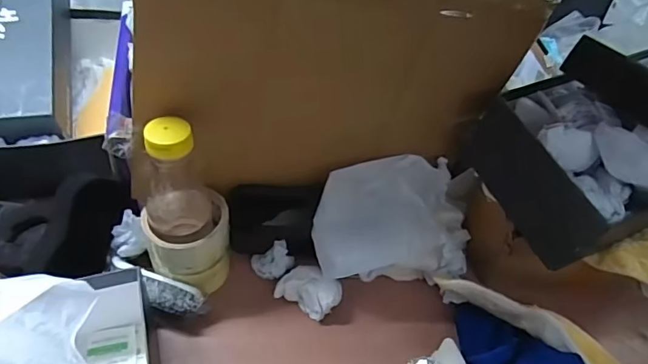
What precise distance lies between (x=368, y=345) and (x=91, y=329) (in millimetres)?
276

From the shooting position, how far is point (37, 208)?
0.521 meters

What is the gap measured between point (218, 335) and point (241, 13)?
31.1 cm

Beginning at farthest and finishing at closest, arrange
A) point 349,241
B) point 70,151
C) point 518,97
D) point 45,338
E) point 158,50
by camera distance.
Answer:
1. point 70,151
2. point 349,241
3. point 518,97
4. point 158,50
5. point 45,338

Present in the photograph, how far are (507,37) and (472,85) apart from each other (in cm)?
5.7

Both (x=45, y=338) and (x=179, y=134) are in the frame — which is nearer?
(x=45, y=338)

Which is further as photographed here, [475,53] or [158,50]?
[475,53]

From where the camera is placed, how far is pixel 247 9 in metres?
0.395

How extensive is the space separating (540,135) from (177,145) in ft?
1.049

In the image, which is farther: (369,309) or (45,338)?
(369,309)

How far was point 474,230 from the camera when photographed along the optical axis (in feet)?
1.860

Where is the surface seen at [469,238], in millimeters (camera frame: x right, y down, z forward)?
(171, 66, 574)

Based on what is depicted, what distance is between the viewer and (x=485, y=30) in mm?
456

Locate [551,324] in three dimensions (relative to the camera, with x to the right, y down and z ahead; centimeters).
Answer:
(23.0, 14.4, 49.1)

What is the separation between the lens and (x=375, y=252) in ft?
1.708

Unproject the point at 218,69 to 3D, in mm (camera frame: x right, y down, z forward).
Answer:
(-95, -102, 441)

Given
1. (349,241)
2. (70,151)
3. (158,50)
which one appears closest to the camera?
(158,50)

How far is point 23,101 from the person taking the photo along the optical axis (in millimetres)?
580

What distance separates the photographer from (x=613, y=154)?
0.411 metres

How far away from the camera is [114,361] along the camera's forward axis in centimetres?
46.1

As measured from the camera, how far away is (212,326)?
19.59 inches

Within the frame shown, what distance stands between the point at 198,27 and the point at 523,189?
0.328 metres

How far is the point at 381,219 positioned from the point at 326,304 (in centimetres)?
10.6
